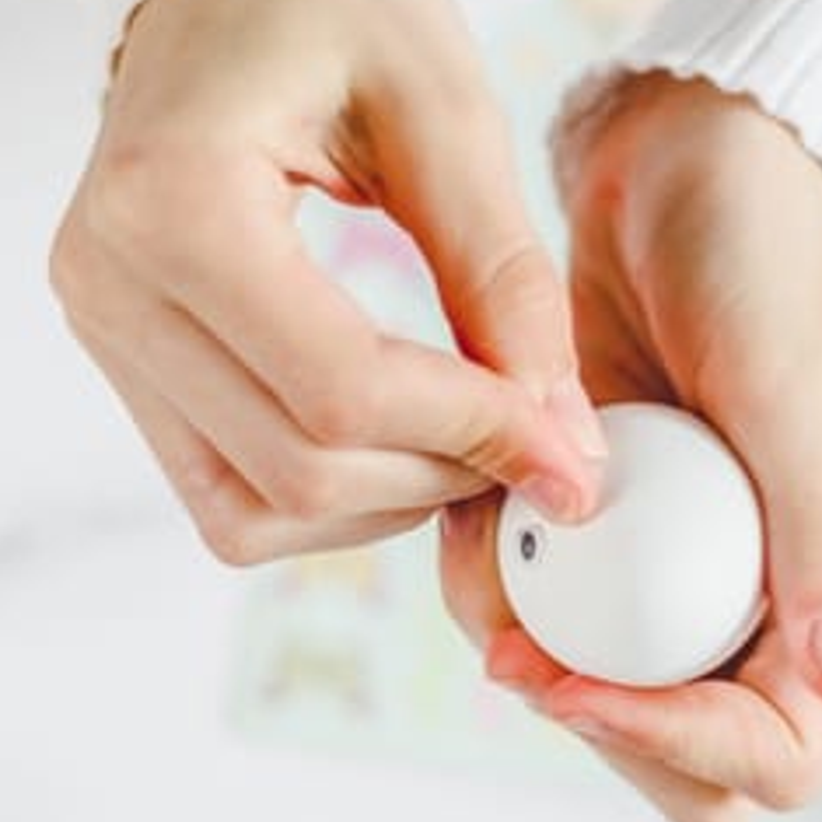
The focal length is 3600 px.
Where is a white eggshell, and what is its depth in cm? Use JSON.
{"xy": [645, 557], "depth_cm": 57.4}
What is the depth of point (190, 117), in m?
0.55
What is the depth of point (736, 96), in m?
0.66
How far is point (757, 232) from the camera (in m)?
0.63
